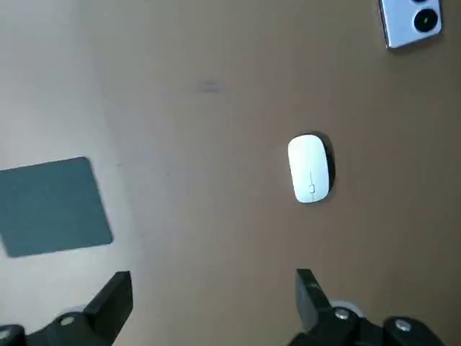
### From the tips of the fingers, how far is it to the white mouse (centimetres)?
32.9cm

